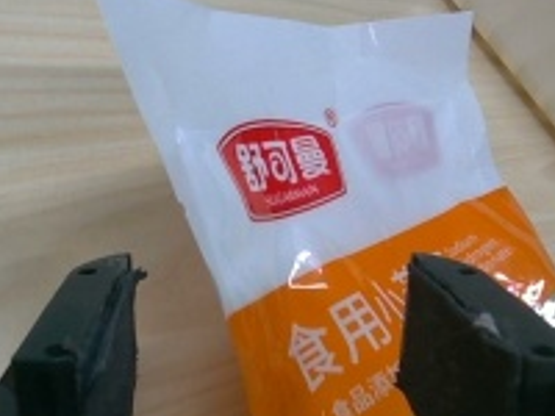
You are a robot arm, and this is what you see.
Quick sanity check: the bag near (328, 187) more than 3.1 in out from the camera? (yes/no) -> yes
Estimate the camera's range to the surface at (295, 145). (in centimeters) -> 14.3 cm
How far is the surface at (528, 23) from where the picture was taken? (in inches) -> 13.0 in
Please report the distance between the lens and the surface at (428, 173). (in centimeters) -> 18.1 cm
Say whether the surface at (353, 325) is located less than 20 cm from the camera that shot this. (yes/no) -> yes
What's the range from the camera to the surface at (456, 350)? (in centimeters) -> 8.2 cm
